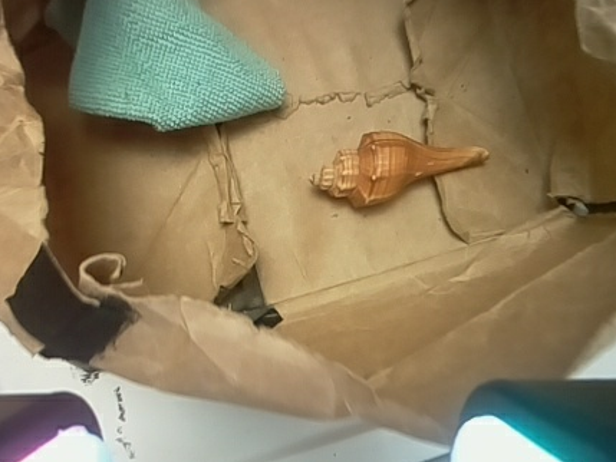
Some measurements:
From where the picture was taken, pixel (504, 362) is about 156 mm away.
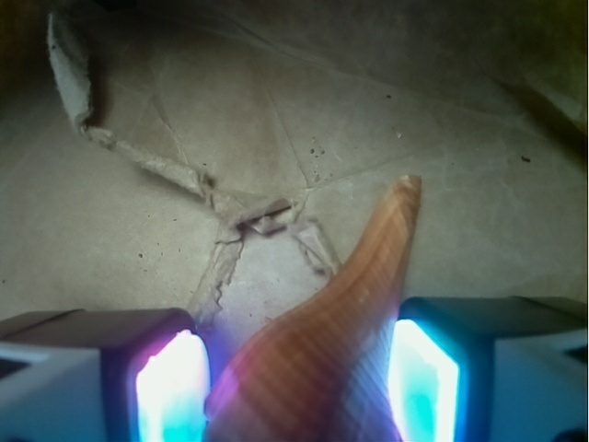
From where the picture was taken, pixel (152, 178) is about 76 mm away.
